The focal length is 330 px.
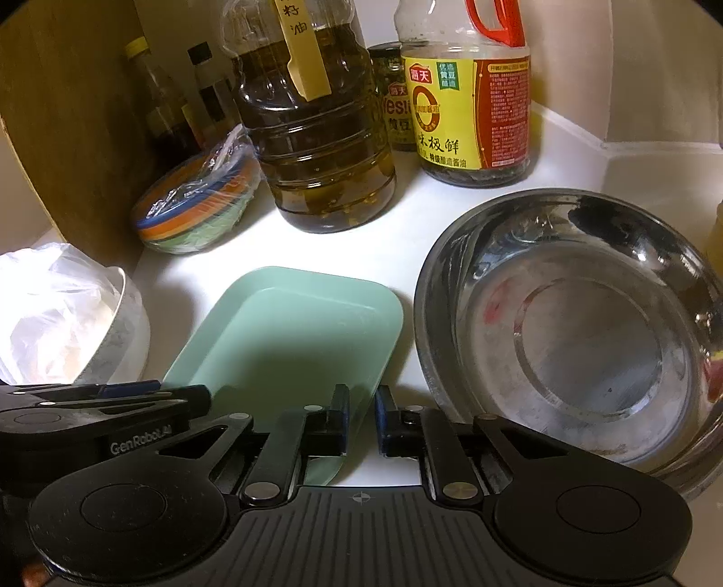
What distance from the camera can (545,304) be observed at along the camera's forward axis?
0.609 feet

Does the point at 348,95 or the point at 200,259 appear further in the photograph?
the point at 200,259

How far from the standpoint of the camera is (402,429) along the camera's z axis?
0.094 metres

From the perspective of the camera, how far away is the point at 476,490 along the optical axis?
5.6 centimetres

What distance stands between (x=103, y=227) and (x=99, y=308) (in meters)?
0.139

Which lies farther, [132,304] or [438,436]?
[132,304]

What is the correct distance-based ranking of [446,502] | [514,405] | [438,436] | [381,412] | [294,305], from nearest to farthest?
[446,502] < [438,436] < [381,412] < [514,405] < [294,305]

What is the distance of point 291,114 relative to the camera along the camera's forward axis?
0.205 meters

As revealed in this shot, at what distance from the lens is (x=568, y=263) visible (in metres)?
0.195

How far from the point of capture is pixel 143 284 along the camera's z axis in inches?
12.22

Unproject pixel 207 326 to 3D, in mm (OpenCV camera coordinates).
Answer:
(-107, 10, 230)

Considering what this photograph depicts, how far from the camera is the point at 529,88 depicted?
0.684 feet

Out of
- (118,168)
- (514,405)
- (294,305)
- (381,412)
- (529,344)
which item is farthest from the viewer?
(118,168)

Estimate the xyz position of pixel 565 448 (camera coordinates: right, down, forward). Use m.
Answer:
(0.050, 0.032, 0.065)

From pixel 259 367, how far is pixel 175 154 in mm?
348

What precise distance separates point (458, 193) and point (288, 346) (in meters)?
0.199

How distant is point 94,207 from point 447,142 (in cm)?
33.3

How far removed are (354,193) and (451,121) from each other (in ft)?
0.327

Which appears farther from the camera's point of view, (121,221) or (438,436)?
(121,221)

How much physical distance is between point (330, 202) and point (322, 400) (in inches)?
6.10

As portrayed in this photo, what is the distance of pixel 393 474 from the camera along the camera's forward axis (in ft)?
0.492

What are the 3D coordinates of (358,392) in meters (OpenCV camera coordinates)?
(0.002, 0.043, 0.180)

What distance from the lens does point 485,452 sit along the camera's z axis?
0.244 feet
